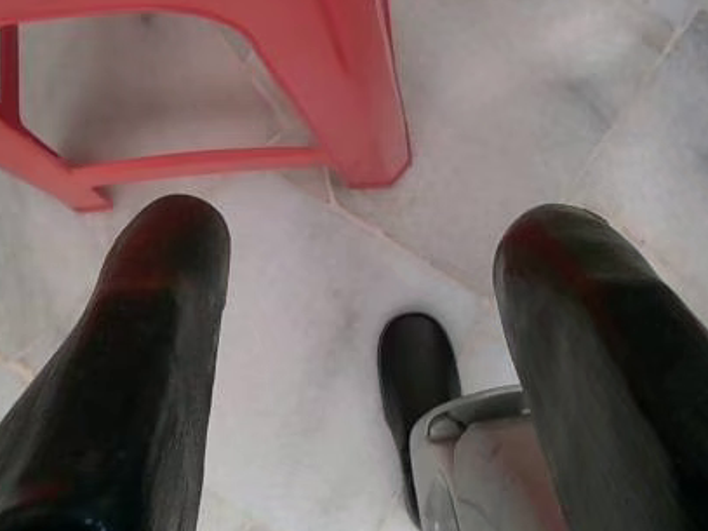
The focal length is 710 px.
> Could you tell me how far apart the spot at pixel 28,187 and the spot at pixel 345,138 really are? (Unit: m) Digits only.
0.372
> If I'm looking through this camera, how far away is the spot at pixel 28,187? (Unit: m) Digits only.
0.678
> Identify the one closer to the camera: the spot at pixel 345,138 or the spot at pixel 218,519.
spot at pixel 345,138
> Depth estimate for the spot at pixel 282,279, please. (Unit: m) Digits only.
0.667
> Is the spot at pixel 129,389 nearer than 0.093 m to the camera or not? Answer yes or no.
Yes.
